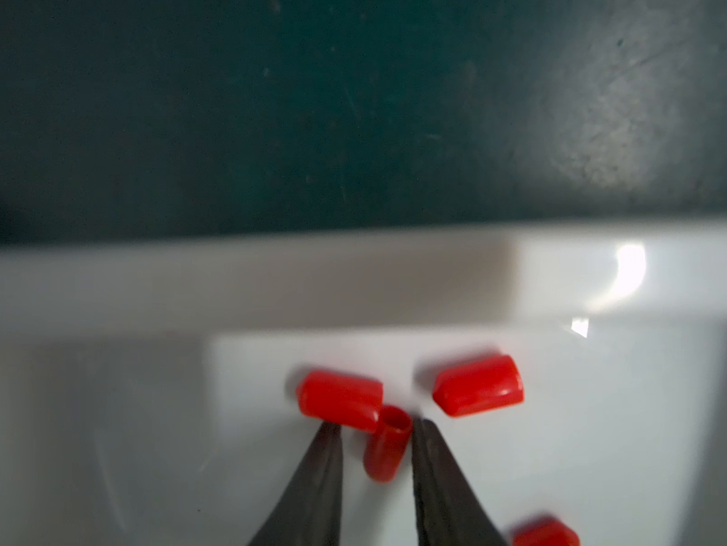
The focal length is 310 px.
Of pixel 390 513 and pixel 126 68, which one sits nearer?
pixel 126 68

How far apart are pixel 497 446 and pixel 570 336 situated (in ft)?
0.127

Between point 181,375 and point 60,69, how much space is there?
0.263 ft

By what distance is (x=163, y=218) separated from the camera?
0.085 m

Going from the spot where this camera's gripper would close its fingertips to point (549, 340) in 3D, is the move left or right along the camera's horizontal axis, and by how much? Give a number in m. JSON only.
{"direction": "right", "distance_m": 0.047}

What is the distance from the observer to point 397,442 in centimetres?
8.9

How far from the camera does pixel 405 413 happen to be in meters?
0.092

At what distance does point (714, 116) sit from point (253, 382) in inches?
5.47

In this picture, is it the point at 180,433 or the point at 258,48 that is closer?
the point at 258,48

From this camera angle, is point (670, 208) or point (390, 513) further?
point (390, 513)

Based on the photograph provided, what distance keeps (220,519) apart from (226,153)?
11.2 cm

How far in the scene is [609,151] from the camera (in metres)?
0.073

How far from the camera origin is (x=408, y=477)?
3.88 inches

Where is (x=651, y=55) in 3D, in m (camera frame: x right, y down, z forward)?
(0.069, -0.048, 0.068)

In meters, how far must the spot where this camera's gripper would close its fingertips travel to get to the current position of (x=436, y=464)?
0.027

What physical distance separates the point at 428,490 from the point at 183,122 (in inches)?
4.12

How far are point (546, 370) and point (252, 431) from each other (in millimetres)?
91

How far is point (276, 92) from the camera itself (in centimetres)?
7.6

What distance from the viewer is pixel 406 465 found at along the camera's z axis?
9.8cm

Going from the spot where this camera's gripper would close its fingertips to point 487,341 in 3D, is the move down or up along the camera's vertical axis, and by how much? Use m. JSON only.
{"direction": "up", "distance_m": 0.030}

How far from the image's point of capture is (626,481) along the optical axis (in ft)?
0.307

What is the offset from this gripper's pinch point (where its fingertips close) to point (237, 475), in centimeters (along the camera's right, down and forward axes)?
(-4.6, 1.3, 0.7)

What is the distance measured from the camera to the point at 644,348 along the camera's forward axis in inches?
3.25

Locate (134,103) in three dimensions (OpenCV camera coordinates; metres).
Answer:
(-0.057, -0.040, 0.079)

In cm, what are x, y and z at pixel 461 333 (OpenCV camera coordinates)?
(2.8, 1.6, 8.6)
